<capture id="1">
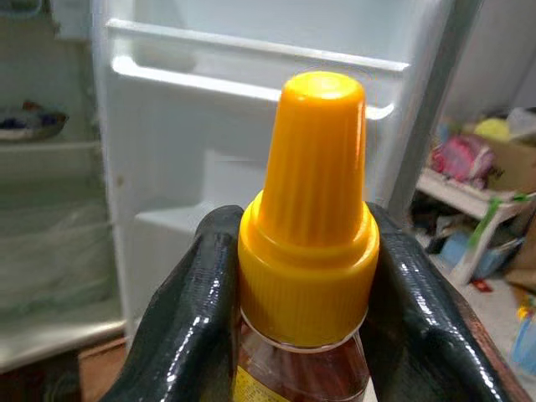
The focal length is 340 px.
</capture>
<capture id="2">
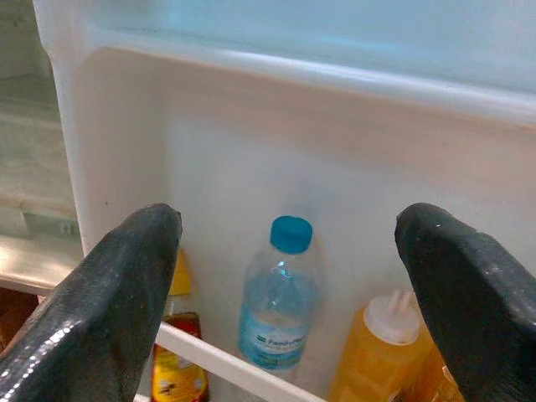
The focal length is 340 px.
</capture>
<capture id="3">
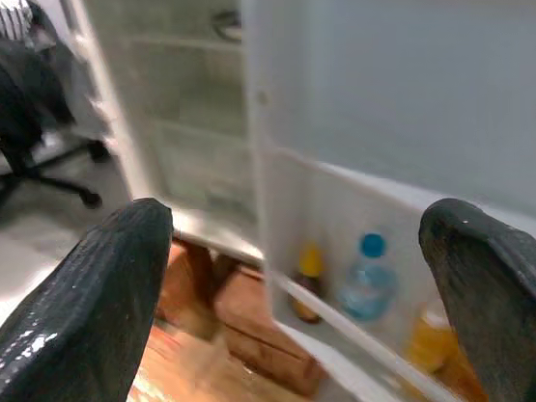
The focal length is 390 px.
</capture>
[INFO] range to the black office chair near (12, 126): 100.5cm
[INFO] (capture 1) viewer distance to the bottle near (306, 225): 6.0cm
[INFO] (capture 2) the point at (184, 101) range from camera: 25.4cm
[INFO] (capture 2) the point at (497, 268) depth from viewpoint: 6.5cm
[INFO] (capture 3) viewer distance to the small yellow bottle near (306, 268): 56.6cm
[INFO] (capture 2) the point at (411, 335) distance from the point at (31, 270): 54.2cm
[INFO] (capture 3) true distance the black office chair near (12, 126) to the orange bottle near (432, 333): 107.3cm
